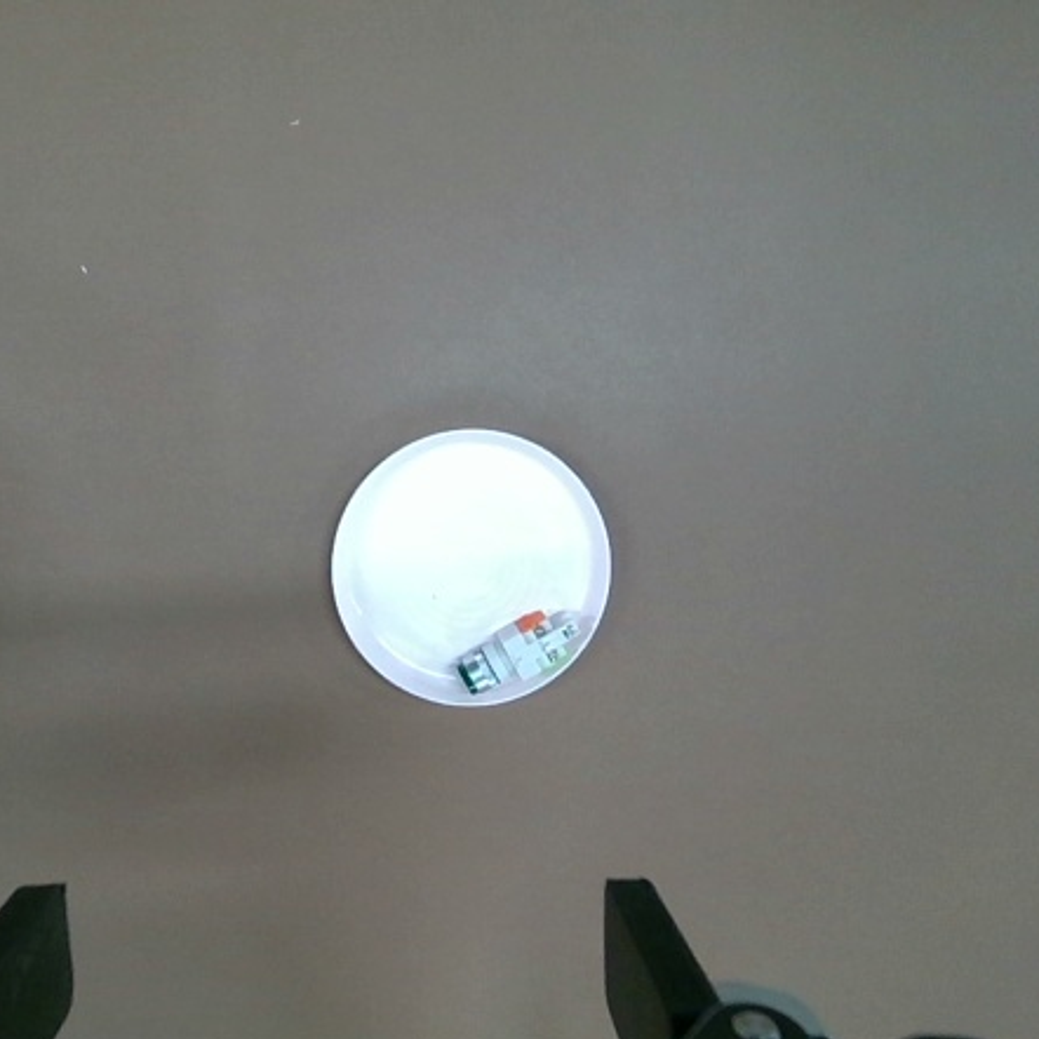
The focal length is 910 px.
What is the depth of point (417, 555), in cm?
61.3
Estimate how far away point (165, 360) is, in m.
0.600
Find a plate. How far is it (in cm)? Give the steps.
Position in the image: (473, 530)
Edges: (332, 568), (610, 568)
Size in the image = 610 - 332 = 278 px
True size ~ 18.4 cm
Depth = focal length * true size / size in the image = 910 * 18.4 / 278 = 60.2 cm
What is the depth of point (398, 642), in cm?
62.0
